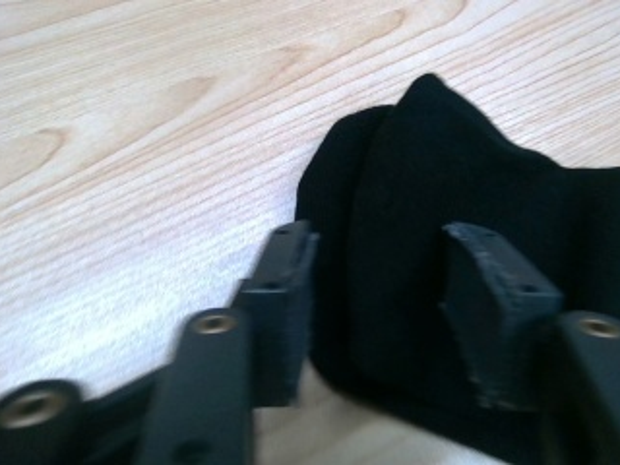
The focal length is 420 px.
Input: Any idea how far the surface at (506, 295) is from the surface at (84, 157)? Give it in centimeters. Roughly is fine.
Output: Approx. 13 cm.
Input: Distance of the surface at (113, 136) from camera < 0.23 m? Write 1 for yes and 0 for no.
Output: 1
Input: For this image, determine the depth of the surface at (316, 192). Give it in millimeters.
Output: Approx. 114 mm.
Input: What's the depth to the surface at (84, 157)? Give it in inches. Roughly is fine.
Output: Approx. 5 in.
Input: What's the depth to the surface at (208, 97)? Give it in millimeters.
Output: Approx. 147 mm.
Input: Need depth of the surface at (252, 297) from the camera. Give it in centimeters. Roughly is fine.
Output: Approx. 7 cm.
